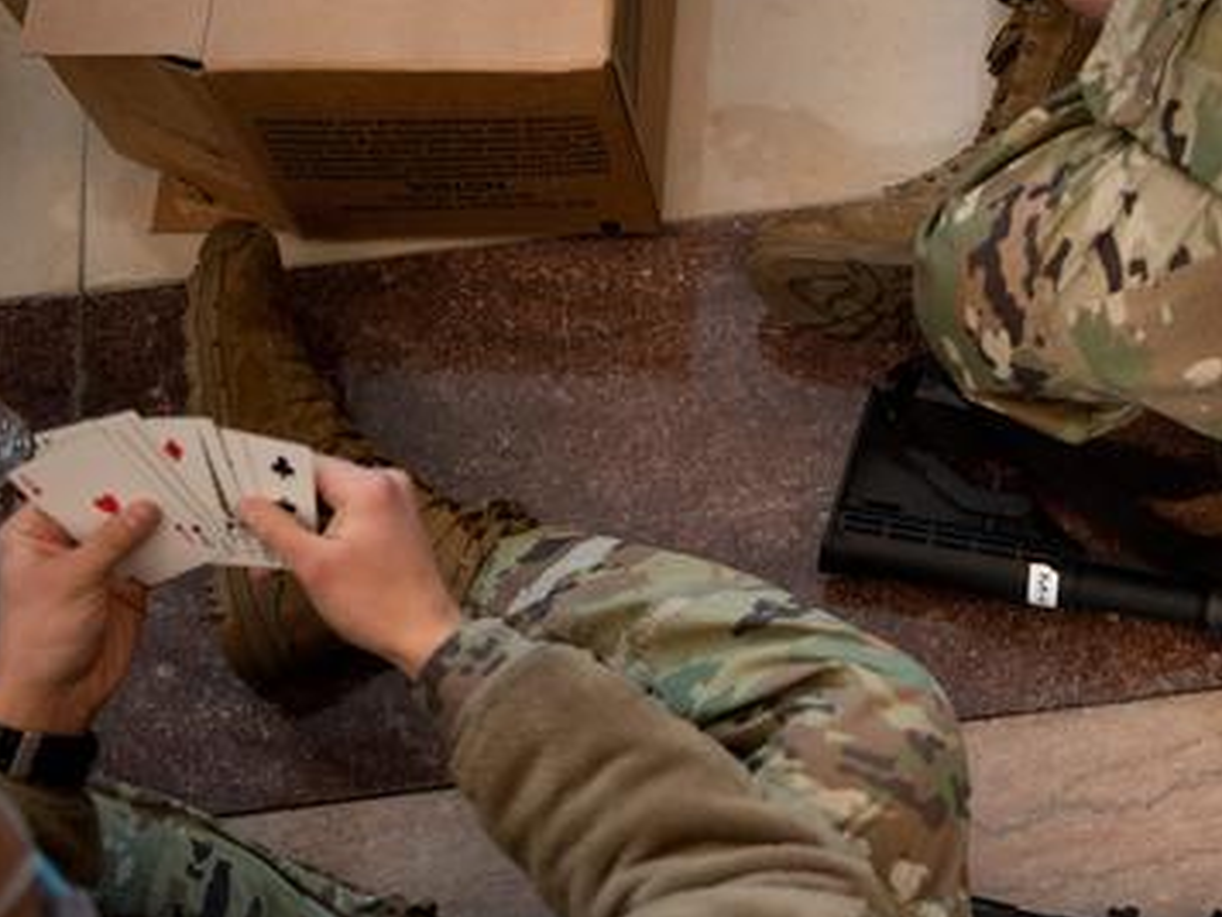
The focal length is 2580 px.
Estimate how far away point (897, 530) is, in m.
1.704
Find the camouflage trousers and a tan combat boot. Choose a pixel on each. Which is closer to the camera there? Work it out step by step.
Camouflage trousers: pixel (1086, 197), depth ≈ 153.4 cm
Tan combat boot: pixel (310, 417), depth ≈ 170.5 cm
Comparison: 153.4 < 170.5
Closer: camouflage trousers
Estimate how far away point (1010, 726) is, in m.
1.714
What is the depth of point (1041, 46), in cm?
178.0
